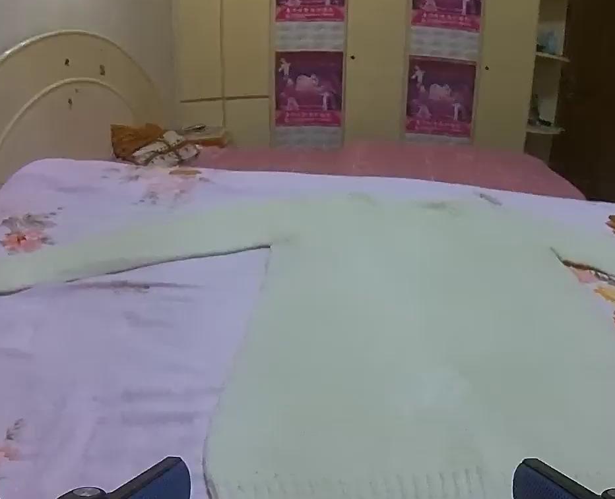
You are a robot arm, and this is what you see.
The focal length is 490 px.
I need to know: is pixel (423, 365) over 2.4 ft from the camera? Reply YES or NO.
Answer: NO
Camera-to-pixel (194, 420) range?
Answer: 1.1 ft
what depth is pixel (286, 364) at
Answer: 1.3 ft
